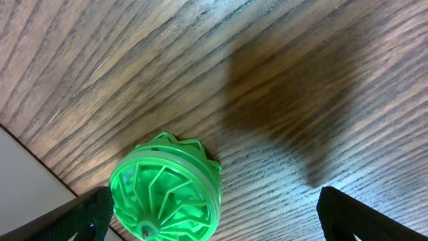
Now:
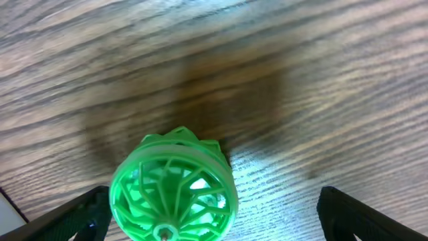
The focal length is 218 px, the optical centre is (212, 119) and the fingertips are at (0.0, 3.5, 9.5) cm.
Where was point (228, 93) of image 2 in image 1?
[263, 90]
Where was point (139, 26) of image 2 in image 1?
[165, 53]
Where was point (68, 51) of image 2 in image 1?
[117, 93]
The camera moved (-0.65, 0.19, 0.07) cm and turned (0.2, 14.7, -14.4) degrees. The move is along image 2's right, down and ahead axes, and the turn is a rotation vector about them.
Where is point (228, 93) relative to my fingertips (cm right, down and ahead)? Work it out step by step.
In image 1: (263, 90)
Lens distortion: small
With the camera's turn undone = (263, 90) rotated by (-0.2, -14.7, 14.4) degrees = (212, 98)
Shift in x = 212 - 228 = -16 px
Pixels from centre = 212 - 212 = 0 px
Depth = (focal length · move right - pixels from centre · move ahead) / shift = (218 · (-0.65) - 0 · 0.07) / (-16) = (-141.7 - 0) / (-16) = -141.7 / (-16) = 8.9 cm
Right of the camera = (x - centre x) · depth / focal length = (228 - 212) · 8.9 / 218 = 0.7 cm
Down from the camera = (y - centre y) · depth / focal length = (93 - 119) · 8.9 / 218 = -1.1 cm
Offset = (right, down, depth) - fingertips = (0.7, -1.1, 8.9) - (0.0, 3.5, 9.5) = (0.7, -4.6, -0.6) cm
Between the fingers? no
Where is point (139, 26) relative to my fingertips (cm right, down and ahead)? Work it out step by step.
In image 1: (165, 53)
Lens distortion: small
With the camera's turn undone = (165, 53) rotated by (-0.2, -14.7, 14.4) degrees = (123, 31)
Shift in x = 123 - 139 = -16 px
Pixels from centre = 123 - 212 = -89 px
Depth = (focal length · move right - pixels from centre · move ahead) / shift = (218 · (-0.65) - (-89) · 0.07) / (-16) = (-141.7 - (-6.23)) / (-16) = -135.47 / (-16) = 8.5 cm
Right of the camera = (x - centre x) · depth / focal length = (139 - 212) · 8.5 / 218 = -2.8 cm
Down from the camera = (y - centre y) · depth / focal length = (26 - 119) · 8.5 / 218 = -3.6 cm
Offset = (right, down, depth) - fingertips = (-2.8, -3.6, 8.5) - (0.0, 3.5, 9.5) = (-2.8, -7.1, -1.0) cm
Between the fingers? no
